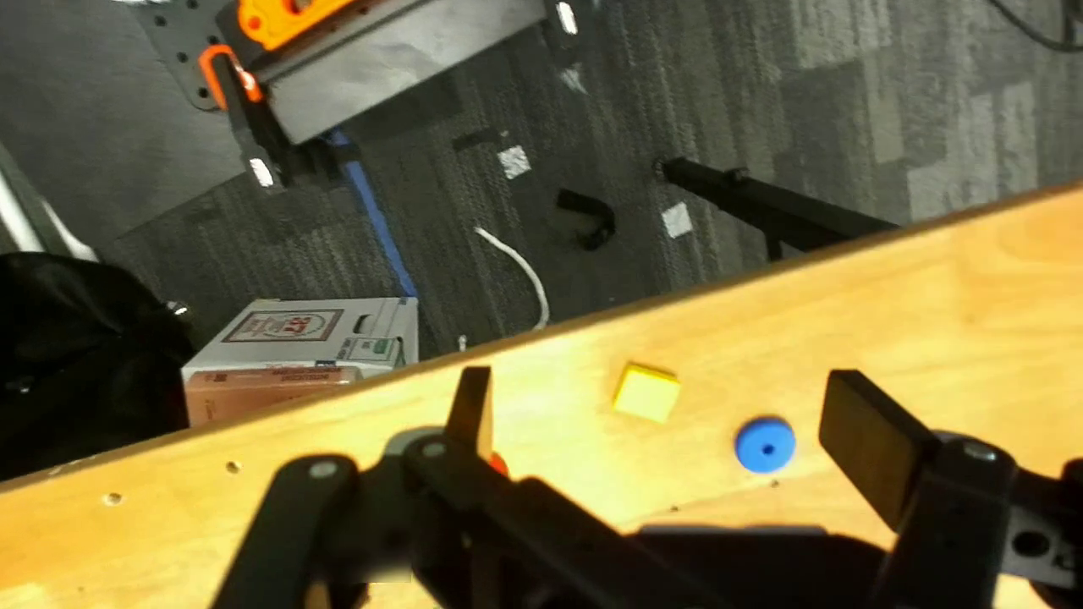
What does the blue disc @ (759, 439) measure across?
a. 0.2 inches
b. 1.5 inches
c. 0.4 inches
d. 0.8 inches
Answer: b
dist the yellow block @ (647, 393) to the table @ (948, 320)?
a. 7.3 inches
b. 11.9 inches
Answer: a
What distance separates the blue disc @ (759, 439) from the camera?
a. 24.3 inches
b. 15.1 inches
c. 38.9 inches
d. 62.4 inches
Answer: b
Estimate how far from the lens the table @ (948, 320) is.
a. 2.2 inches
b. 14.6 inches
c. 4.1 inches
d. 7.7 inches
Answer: b
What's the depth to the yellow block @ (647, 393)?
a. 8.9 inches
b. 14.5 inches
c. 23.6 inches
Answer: b
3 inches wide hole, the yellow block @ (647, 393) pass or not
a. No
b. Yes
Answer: b
